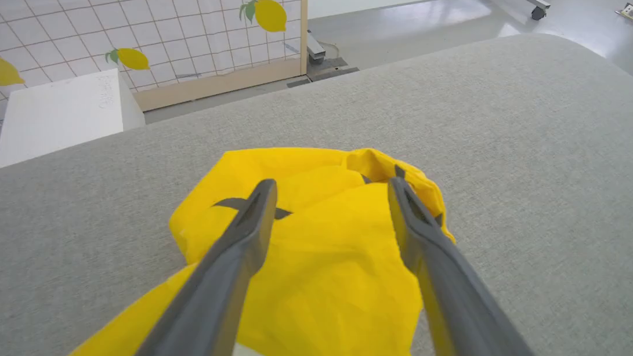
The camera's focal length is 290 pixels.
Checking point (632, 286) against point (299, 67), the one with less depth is point (632, 286).
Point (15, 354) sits 0.146 m from the camera.
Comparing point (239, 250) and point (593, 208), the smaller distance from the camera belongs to point (239, 250).
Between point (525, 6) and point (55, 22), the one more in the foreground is point (55, 22).
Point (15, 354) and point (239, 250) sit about 0.176 m from each other.
